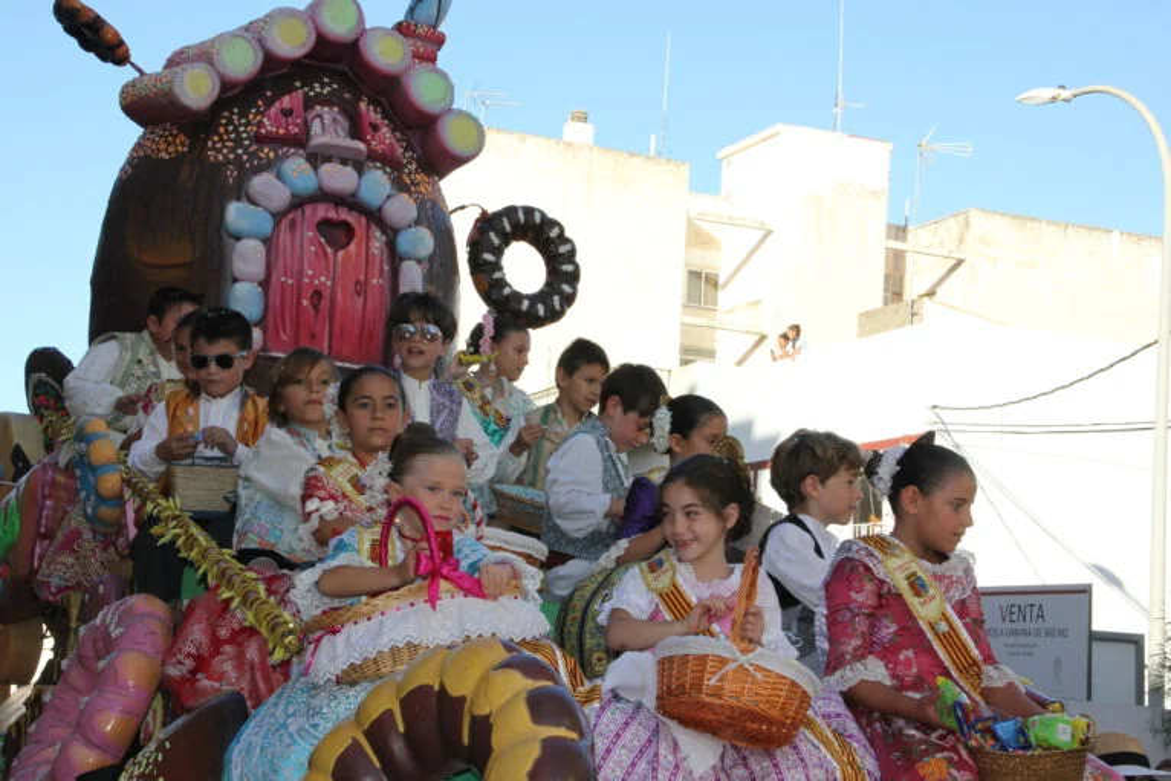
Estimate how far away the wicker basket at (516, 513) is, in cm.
759.4
